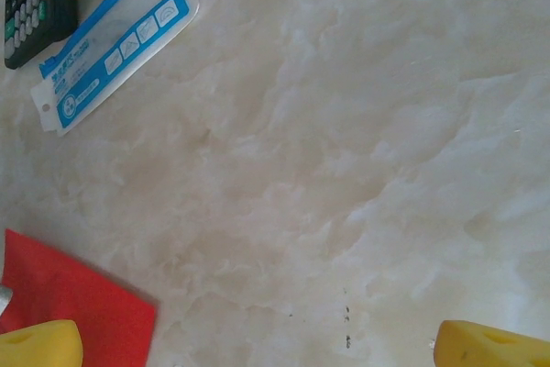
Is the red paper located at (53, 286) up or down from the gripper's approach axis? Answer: Move the gripper down.
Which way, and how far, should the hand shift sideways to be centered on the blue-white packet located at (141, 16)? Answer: 91 mm to the left, approximately.
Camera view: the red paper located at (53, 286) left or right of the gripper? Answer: Easy: left.
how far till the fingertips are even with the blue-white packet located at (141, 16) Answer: It's 253 mm.
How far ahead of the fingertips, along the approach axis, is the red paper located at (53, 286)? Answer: About 176 mm along the axis.
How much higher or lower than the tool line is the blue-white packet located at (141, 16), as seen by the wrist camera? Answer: You need 83 mm up.
